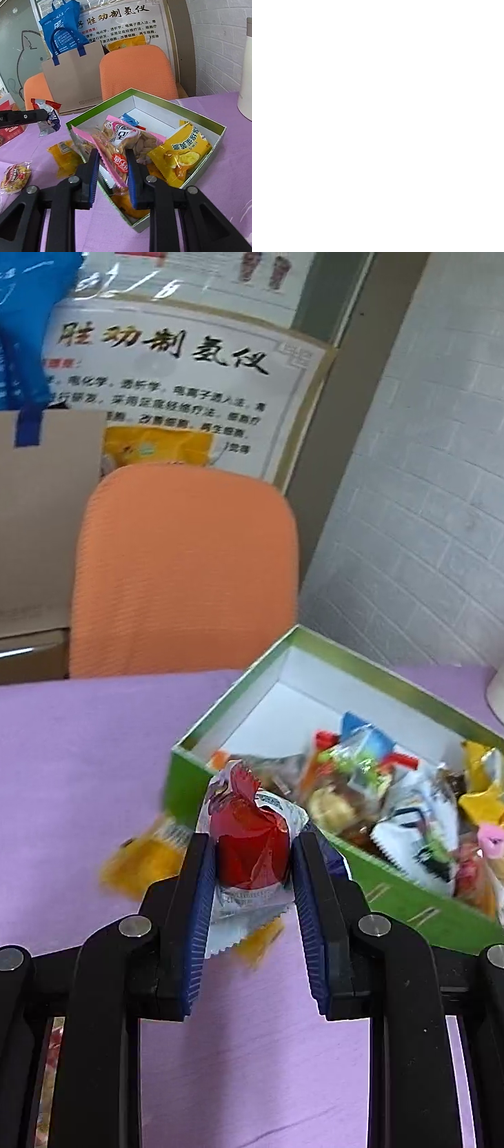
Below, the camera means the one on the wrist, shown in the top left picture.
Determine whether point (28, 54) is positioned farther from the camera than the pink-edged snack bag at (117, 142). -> yep
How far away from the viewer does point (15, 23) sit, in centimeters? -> Point (15, 23) sits about 68.4 centimeters away.
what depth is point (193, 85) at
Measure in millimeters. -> Point (193, 85) sits about 973 millimeters away.
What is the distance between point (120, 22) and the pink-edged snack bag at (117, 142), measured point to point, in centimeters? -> Roughly 92.1 centimeters in a straight line.
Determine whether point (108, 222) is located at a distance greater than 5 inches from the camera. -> yep
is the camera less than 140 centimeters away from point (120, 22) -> yep
